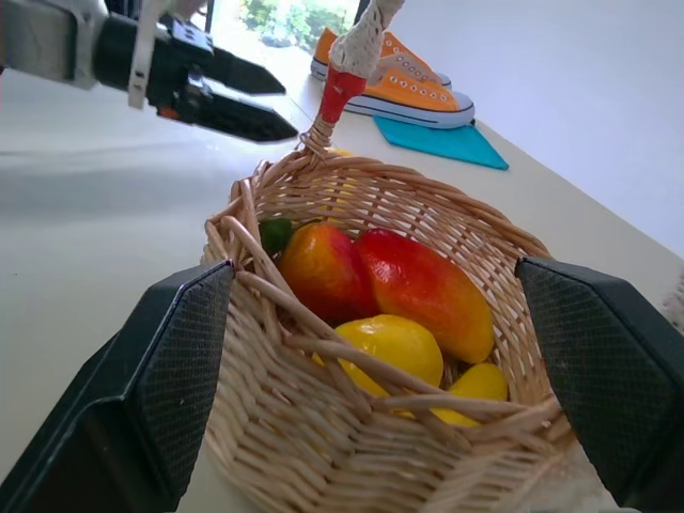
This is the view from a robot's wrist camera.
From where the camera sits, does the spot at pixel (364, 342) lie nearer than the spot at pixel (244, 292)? no
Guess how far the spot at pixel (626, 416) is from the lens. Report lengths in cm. approximately 6.5 cm
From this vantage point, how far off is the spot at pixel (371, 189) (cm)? approximately 27.3 cm
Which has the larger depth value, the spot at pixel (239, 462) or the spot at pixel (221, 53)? the spot at pixel (221, 53)
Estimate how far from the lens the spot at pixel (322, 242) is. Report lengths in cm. approximately 23.9 cm
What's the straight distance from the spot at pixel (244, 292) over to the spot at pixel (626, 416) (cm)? approximately 11.0 cm
